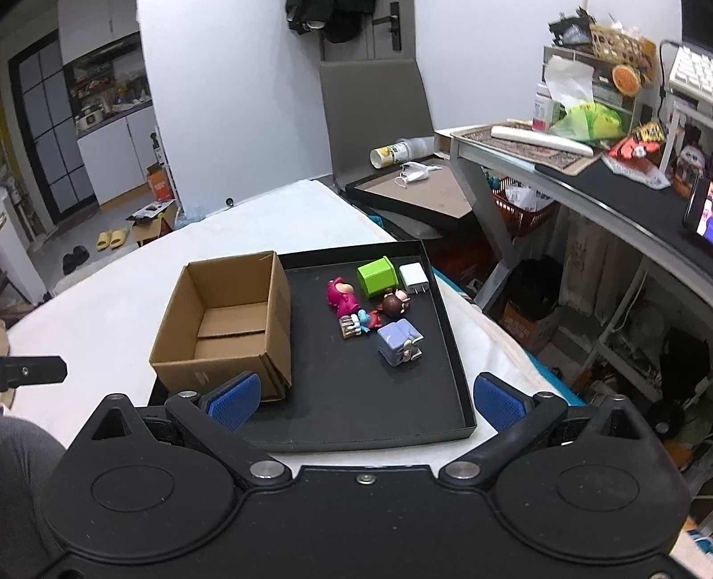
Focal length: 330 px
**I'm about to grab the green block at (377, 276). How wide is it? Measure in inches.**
2.2

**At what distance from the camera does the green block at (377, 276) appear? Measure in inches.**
19.8

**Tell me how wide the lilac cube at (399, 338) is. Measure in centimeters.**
5.8

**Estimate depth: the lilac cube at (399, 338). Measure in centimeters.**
41.6

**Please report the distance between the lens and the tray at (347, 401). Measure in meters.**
0.404

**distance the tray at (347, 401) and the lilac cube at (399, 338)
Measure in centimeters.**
10.3

